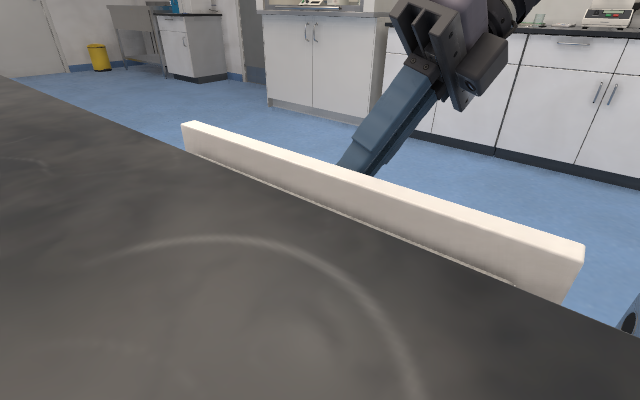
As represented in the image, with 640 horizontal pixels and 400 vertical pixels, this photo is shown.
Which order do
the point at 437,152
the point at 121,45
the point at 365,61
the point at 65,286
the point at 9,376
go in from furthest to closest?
the point at 121,45, the point at 365,61, the point at 437,152, the point at 65,286, the point at 9,376

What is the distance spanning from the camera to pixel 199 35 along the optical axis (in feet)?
13.699

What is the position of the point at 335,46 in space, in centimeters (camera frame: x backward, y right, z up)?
(-267.1, 12.6, 125.2)

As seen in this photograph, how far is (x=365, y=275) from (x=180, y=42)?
487.7 centimetres

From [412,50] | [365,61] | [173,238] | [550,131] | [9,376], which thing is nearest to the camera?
[9,376]

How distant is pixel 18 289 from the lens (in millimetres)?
102

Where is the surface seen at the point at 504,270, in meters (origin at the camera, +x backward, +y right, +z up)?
(-0.194, 0.109, -0.042)

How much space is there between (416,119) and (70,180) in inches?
10.08

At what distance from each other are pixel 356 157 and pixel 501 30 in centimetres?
14.8

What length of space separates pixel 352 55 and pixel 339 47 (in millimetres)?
138

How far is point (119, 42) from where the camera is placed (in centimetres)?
505.6

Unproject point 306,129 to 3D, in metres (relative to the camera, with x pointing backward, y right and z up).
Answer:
(-2.815, -0.116, 0.606)

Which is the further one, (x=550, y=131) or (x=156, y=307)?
(x=550, y=131)

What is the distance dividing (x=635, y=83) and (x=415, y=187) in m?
1.232

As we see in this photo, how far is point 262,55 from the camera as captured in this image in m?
4.187

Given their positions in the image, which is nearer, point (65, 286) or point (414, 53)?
point (65, 286)

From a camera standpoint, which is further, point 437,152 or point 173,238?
point 437,152

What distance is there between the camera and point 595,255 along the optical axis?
1.406 m

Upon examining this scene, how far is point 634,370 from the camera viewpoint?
0.082 meters

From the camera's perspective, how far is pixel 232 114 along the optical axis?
317.6 cm

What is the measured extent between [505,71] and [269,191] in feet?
7.734

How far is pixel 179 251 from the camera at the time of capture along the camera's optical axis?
0.119m

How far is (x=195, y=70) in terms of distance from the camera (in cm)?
428.2
